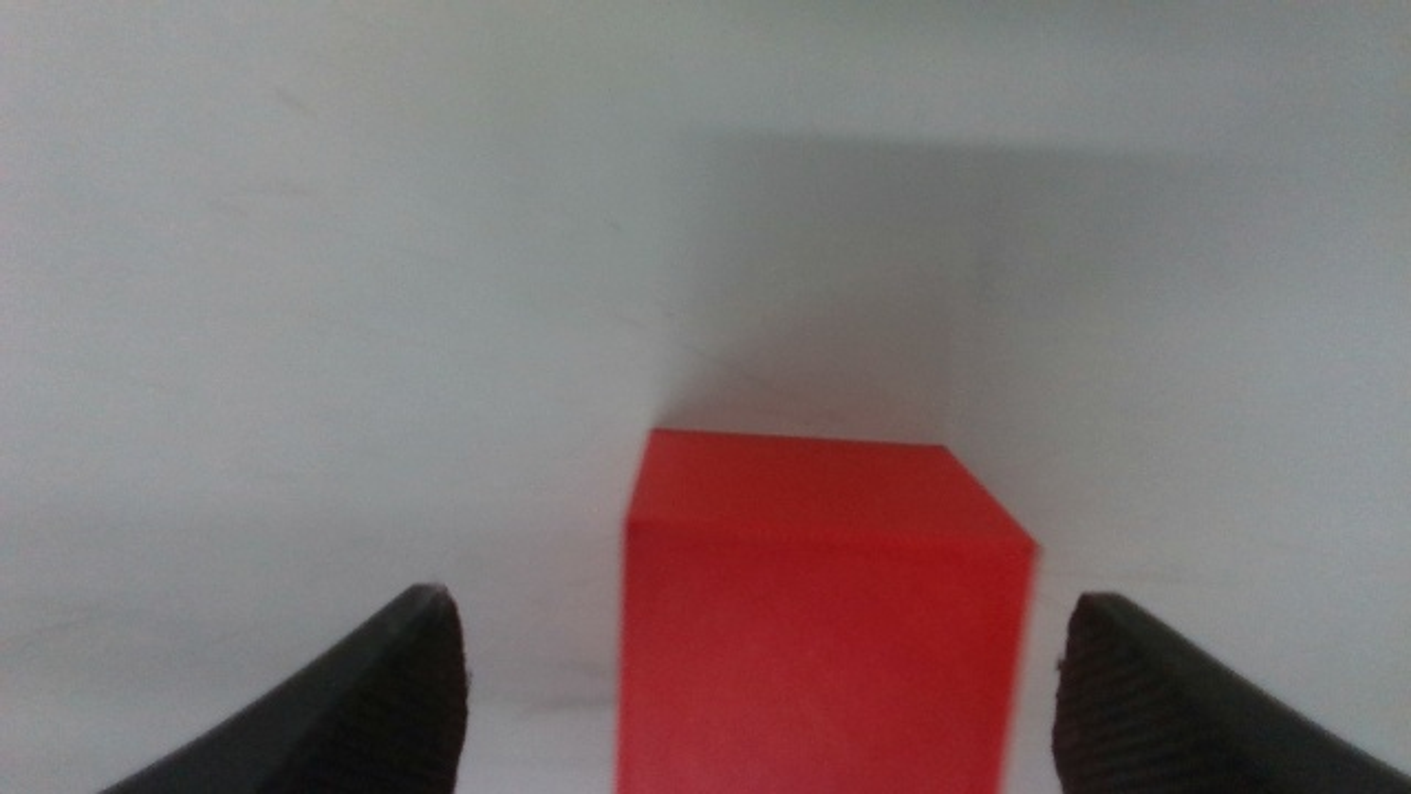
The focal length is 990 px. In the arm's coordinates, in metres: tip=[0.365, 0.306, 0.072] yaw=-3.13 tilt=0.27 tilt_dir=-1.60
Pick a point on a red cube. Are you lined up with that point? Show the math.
Red cube: at (827, 607)
Going straight down, the gripper lands at: (752, 671)
Gap right in the image ≈ 0.009 m
Gap up in the image ≈ 0.009 m
Image right, in the arm's axes = (cos(yaw), sin(yaw)) = (cos(-3.13), sin(-3.13)) = (-1.000, -0.012)
Image up, in the arm's axes = (-sin(yaw), cos(yaw)) = (0.012, -1.000)
Move = gap right * image right + gap up * image up = 0.009 * (-1.000, -0.012) + 0.009 * (0.012, -1.000) = (-0.009, -0.009) m
Target = tip + move = (0.365, 0.306) + (-0.009, -0.009) = (0.356, 0.297) m
Length of the move = sqrt((-0.009)^2 + (-0.009)^2) = 0.013 m
Lined up (within 0.02 m)? 0.013 < 0.02, so yes
